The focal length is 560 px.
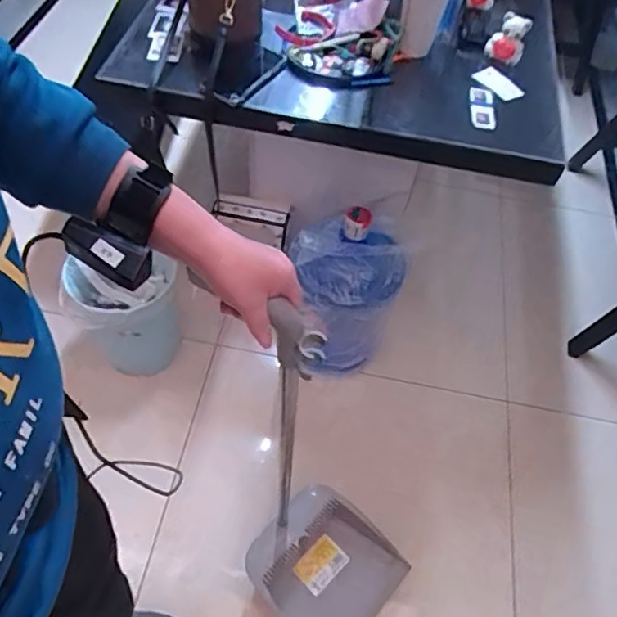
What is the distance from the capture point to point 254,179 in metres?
1.557

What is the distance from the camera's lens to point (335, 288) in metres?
1.310

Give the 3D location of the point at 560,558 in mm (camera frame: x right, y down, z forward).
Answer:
(665, 658, 1480)

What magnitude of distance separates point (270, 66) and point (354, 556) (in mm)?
1053

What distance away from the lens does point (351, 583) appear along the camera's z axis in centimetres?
123.5

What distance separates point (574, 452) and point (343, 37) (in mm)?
1286

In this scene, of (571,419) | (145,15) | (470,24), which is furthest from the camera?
(571,419)

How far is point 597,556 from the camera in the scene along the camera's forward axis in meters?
1.478

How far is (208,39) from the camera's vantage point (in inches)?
41.40

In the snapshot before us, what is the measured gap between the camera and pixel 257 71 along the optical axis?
1.101 meters

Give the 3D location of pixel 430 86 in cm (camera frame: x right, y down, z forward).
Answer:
(24.1, -44.1, 111.6)

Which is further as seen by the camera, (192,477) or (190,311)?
(190,311)

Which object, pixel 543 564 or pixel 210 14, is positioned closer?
pixel 210 14

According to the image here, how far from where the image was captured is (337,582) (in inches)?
48.77

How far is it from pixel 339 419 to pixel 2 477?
4.757 feet

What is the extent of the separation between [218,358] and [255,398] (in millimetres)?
161

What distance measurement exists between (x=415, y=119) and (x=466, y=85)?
0.122m

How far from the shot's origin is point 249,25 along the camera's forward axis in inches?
41.78

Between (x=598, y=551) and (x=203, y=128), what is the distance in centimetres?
143.9

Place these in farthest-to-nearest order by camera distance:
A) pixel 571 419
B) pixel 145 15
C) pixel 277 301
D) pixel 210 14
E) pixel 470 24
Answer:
1. pixel 571 419
2. pixel 470 24
3. pixel 145 15
4. pixel 210 14
5. pixel 277 301

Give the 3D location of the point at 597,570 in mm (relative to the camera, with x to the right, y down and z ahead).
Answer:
(751, 681, 1458)

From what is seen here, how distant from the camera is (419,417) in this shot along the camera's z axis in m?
1.640
